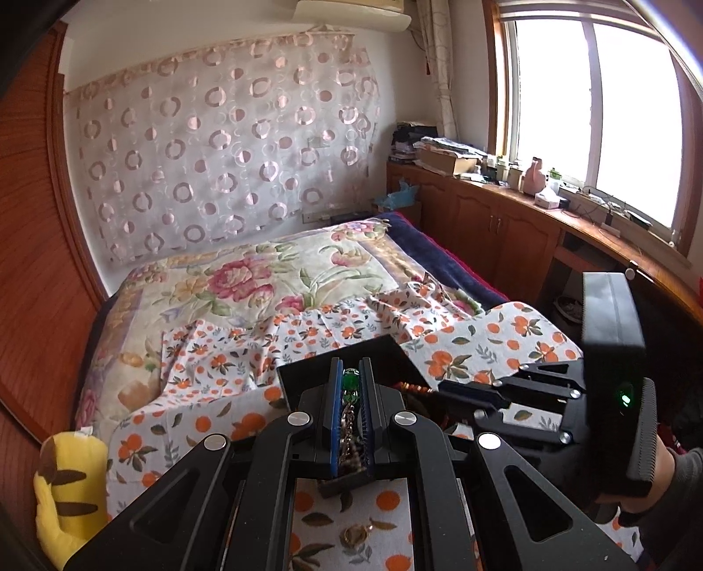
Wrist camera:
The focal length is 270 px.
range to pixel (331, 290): 36.6 in
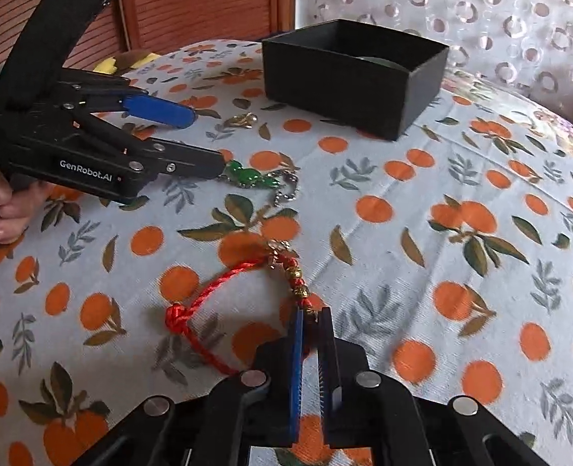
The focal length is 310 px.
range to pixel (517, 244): 5.9 in
